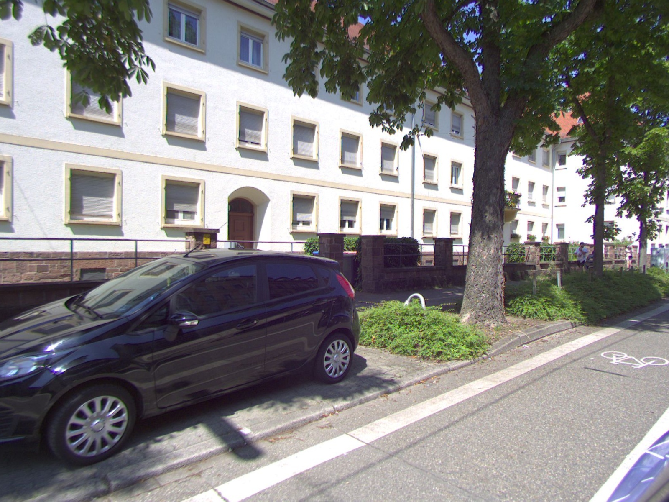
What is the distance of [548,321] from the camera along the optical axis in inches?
306

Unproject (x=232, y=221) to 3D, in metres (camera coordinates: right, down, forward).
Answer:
(-4.03, -1.10, 16.27)

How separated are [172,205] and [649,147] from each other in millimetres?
17389

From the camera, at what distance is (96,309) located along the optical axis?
11.4 feet

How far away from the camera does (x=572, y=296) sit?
29.8 ft

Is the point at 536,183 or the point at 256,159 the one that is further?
the point at 536,183

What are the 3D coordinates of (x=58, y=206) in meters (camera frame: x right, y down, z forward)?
(-7.94, -1.23, 11.76)

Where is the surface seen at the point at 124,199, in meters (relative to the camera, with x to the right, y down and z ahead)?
(-6.61, -1.55, 12.91)

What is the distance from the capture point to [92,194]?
490 inches

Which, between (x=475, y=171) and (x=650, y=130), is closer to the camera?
(x=475, y=171)

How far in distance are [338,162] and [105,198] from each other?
32.3ft

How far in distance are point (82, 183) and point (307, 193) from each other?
8.43m

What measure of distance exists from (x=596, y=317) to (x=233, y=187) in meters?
11.9

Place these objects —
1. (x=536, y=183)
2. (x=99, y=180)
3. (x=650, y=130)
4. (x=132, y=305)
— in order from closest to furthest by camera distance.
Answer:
(x=132, y=305) < (x=99, y=180) < (x=650, y=130) < (x=536, y=183)

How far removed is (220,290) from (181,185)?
35.4 ft

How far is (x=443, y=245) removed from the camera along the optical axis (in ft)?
46.9

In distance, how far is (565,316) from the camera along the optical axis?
8.45 m

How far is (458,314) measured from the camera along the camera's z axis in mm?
8242

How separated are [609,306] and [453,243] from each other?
17.5 feet

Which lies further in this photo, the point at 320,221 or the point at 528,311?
the point at 320,221

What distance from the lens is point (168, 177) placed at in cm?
1380

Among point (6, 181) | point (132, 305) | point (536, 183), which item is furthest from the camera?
point (536, 183)

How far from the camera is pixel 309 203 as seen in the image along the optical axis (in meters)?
18.1
